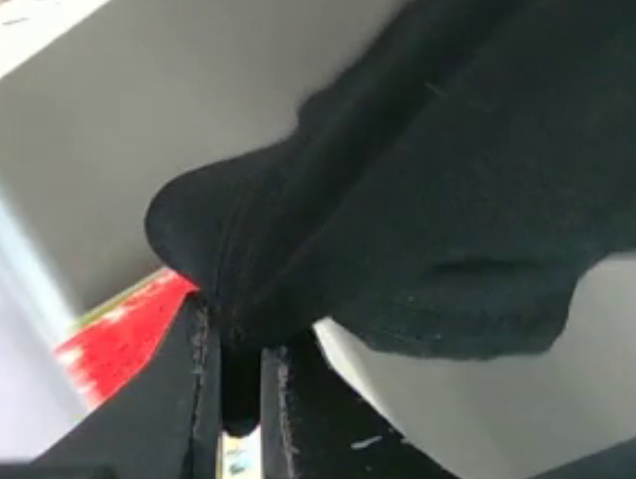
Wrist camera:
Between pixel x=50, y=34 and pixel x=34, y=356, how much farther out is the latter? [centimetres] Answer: Around 10.1 cm, I think.
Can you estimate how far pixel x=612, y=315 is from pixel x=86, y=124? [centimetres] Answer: They're about 30.4 cm apart.
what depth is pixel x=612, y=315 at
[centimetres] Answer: 45.9 cm, roughly.
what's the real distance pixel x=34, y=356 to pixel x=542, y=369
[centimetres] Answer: Best guess: 32.0 cm.
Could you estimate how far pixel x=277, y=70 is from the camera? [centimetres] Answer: Approximately 46.4 cm.
